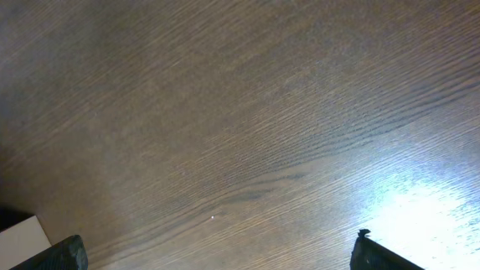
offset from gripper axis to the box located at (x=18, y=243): left 24.1 cm / down 16.3 cm
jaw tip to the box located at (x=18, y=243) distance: 33.8 cm
